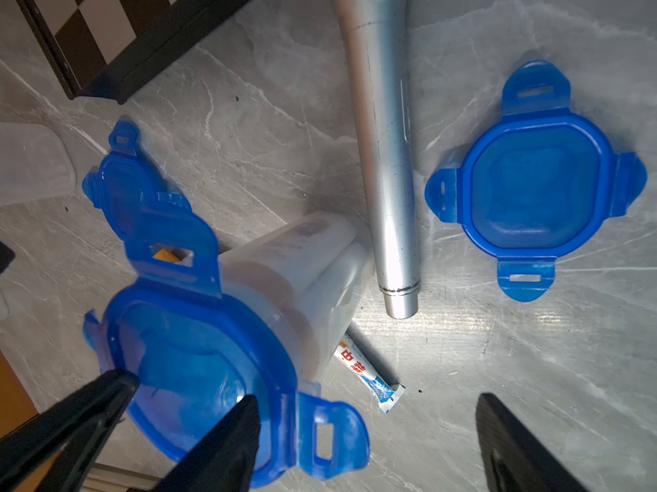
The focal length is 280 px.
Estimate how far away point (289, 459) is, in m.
0.100
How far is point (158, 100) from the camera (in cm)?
24.2
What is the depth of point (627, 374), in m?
0.203
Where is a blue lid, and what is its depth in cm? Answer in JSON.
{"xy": [539, 182], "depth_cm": 17.0}
